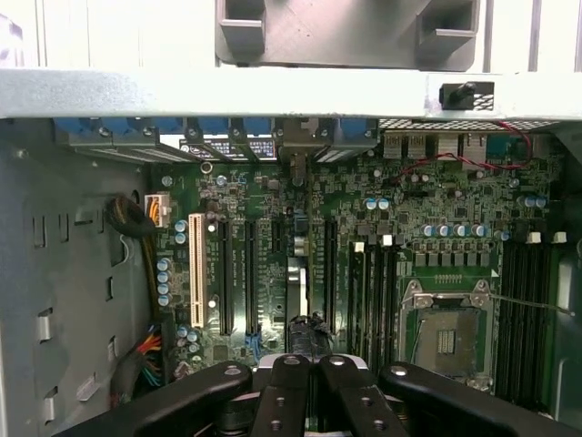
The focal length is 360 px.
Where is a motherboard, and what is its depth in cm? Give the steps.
Location: (416, 254)
Edge pixels: (157, 258), (552, 270)
Span in pixels = sqrt((552 - 157)**2 + (270 - 258)**2) = 395 px
Real span ~ 31.4 cm
Depth = focal length * real span / span in pixels = 360 * 31.4 / 395 = 28.6 cm
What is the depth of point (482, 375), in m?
0.29
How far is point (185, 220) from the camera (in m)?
0.27
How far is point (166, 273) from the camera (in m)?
0.27
